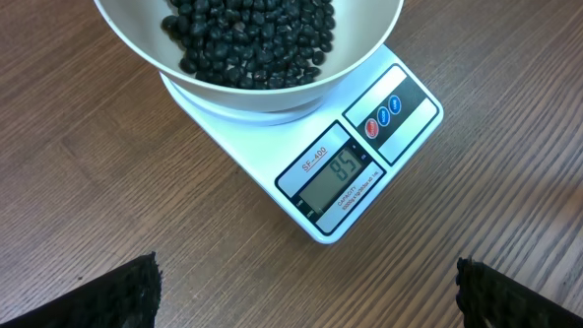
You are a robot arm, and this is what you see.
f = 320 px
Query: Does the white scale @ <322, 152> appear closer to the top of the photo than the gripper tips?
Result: Yes.
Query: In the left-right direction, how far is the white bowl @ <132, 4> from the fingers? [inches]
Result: Looks like 4.2 in to the left.
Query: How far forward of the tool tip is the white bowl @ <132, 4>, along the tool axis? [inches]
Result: Close to 5.3 in.
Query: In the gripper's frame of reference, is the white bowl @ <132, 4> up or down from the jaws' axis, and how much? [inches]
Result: In the gripper's own frame, the vertical correction needed to align with the white bowl @ <132, 4> is 2.9 in up.
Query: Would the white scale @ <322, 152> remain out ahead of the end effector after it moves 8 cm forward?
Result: Yes
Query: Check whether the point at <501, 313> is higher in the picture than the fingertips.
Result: No.
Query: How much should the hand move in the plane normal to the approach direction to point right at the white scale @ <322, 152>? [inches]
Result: The gripper should go 0.2 in to the right and 1.0 in down.
